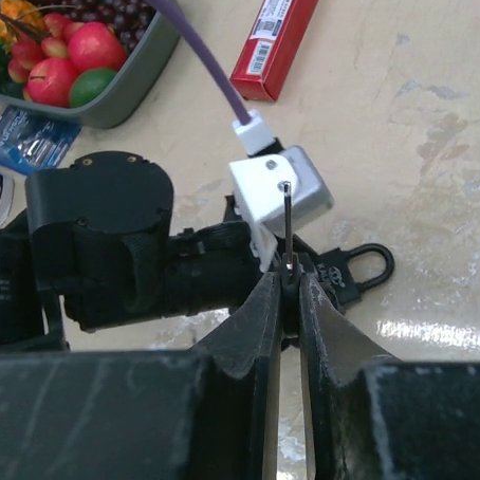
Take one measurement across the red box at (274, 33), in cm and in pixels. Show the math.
Real size ~ 6.1 cm
Edges: (254, 24), (300, 44)
Size in pixels = sqrt((300 - 254)**2 + (44 - 24)**2) = 50 px
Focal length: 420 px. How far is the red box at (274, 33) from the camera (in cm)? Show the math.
Distance = focal length * real size / size in pixels = 420 * 6.1 / 50 = 51.2 cm
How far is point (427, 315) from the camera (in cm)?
36.0
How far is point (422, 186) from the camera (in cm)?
40.5
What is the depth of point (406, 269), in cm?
38.1
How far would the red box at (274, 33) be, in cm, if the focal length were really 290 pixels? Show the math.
Distance = focal length * real size / size in pixels = 290 * 6.1 / 50 = 35.4 cm
